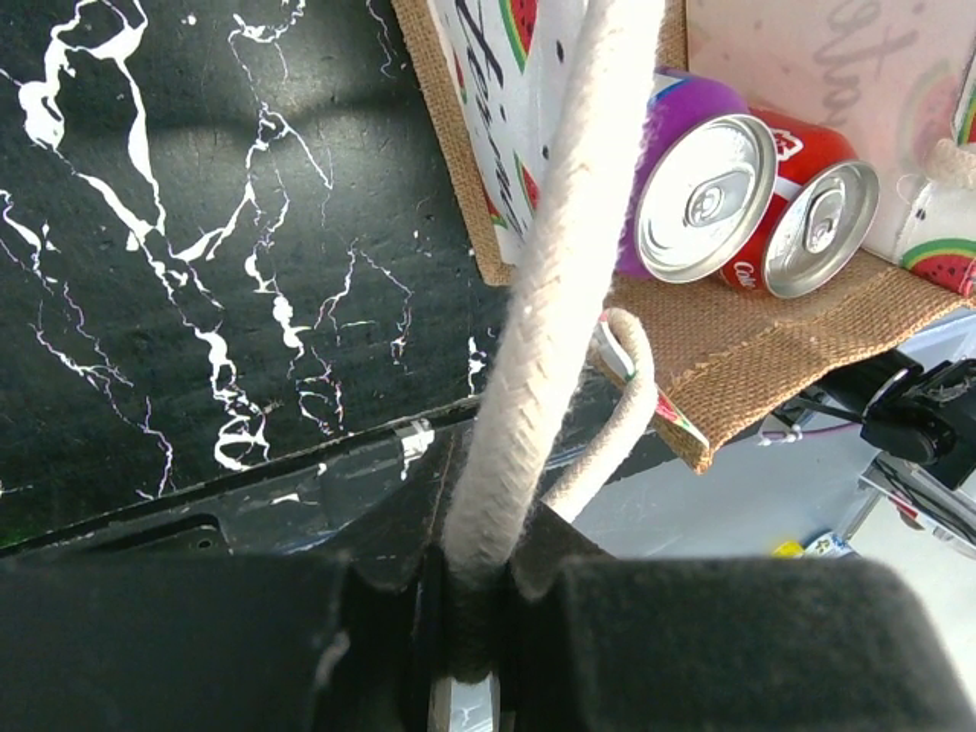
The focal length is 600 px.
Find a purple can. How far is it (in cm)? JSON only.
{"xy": [702, 176], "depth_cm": 17.8}
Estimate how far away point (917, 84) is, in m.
0.202
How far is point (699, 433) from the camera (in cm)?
19.6
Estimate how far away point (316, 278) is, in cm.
27.1
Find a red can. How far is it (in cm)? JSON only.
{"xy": [816, 229], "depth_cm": 21.8}
